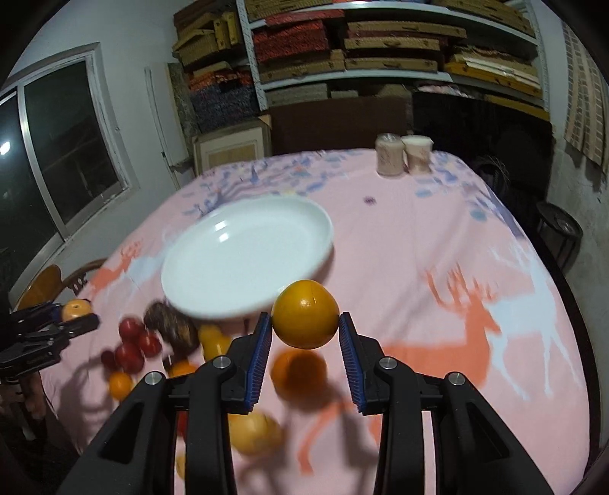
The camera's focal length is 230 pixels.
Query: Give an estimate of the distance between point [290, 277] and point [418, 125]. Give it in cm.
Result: They're about 122cm apart.
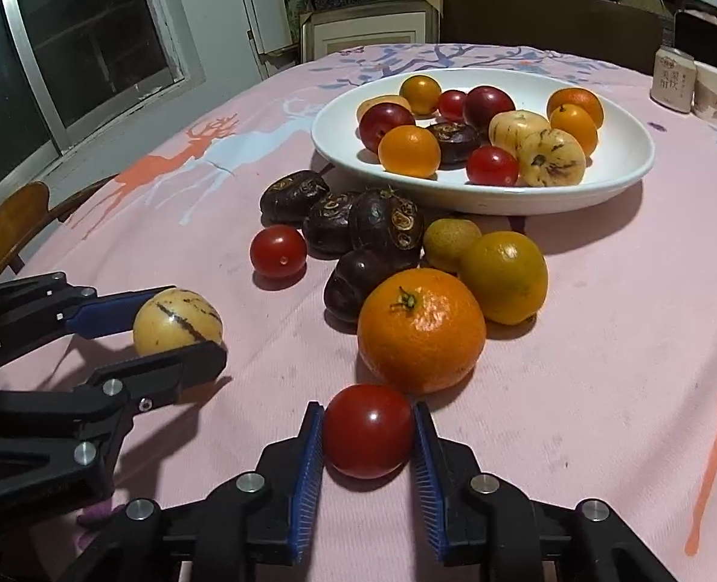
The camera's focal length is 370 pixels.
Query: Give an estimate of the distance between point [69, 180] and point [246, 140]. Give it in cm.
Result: They're about 105cm apart.
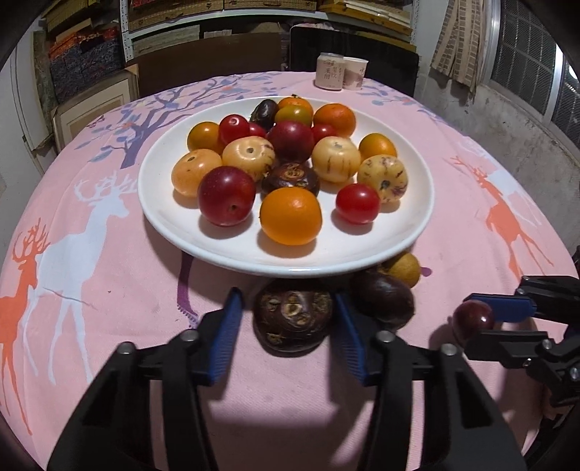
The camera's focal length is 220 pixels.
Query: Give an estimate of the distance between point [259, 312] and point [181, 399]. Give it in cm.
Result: They're about 6cm apart.
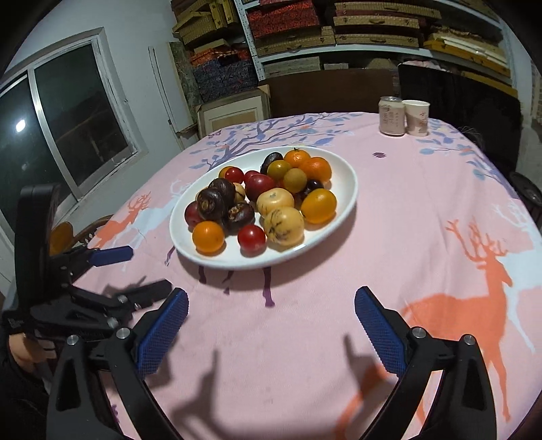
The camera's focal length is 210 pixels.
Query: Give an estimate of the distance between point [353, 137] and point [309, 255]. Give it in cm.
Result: They're about 35cm apart.
